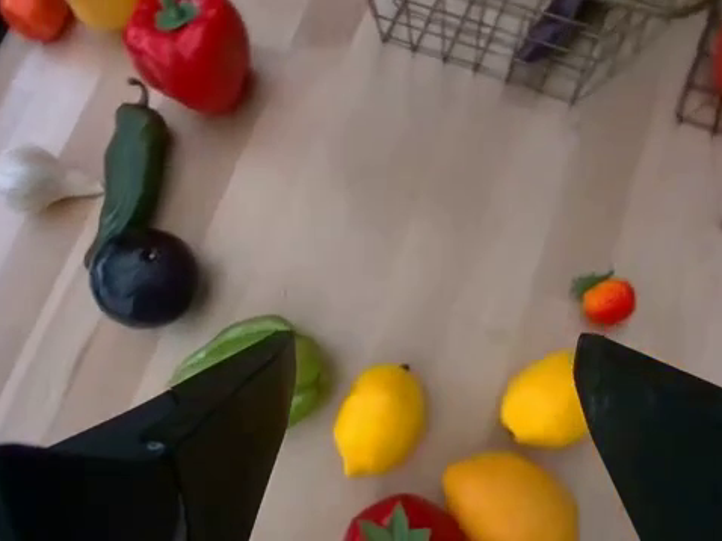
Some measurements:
If x-coordinates increased from the right edge toward the left edge, would the purple eggplant at 550,34 have a lower x-coordinate than the yellow lemon at 379,425?
Yes.
Which of the purple eggplant at 550,34 or the small red tomato at 402,517 could be slid right, as the camera sees it, without getting any closer to the other?
The purple eggplant.
